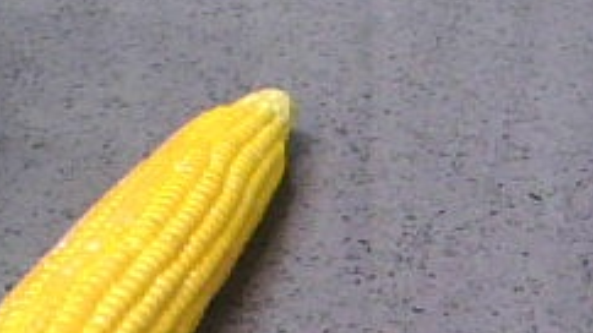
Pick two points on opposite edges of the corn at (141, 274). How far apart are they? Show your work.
Real size: about 4.9 cm
Opposite edges: (74, 227), (203, 317)
Size in pixels = sqrt((203 - 74)^2 + (317 - 227)^2) = 157 px
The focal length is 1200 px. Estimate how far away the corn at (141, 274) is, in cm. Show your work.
Depth = focal length * real size / size in pixels = 1200 * 4.9 / 157 = 37.5 cm
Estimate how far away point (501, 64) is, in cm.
54.7
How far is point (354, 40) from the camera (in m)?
0.561
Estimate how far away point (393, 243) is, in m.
0.444
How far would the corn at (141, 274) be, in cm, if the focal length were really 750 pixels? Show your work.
Depth = focal length * real size / size in pixels = 750 * 4.9 / 157 = 23.4 cm
